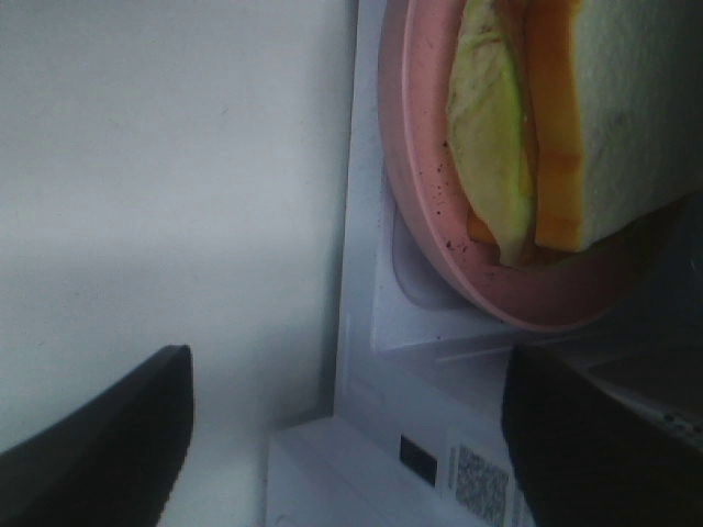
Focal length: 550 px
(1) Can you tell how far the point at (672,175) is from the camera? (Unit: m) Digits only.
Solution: 0.25
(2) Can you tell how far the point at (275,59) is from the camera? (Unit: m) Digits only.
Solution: 0.25
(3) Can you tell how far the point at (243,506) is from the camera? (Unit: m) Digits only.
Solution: 0.28
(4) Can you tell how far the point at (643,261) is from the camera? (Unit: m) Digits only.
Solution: 0.30
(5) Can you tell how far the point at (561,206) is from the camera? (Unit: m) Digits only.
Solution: 0.23
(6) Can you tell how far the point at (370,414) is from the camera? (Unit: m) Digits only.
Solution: 0.25
